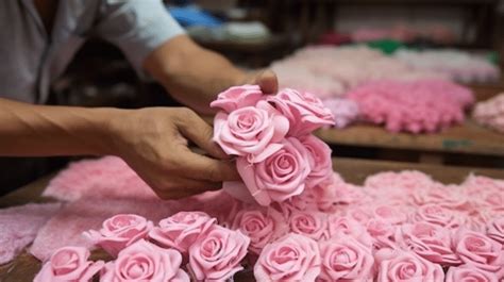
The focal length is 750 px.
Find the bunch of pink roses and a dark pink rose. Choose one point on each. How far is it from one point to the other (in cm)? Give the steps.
Bunch of pink roses: pixel (273, 141), depth ≈ 88.1 cm
Dark pink rose: pixel (145, 265), depth ≈ 82.5 cm
Gap across the image ≈ 19.8 cm
Depth gap = 88.1 - 82.5 = 5.6 cm
Distance = √(gap across the image² + depth gap²) = √(19.8² + 5.6²) = 20.6 cm
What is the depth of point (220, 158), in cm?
90.3
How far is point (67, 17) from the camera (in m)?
1.191
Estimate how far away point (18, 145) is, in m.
0.963
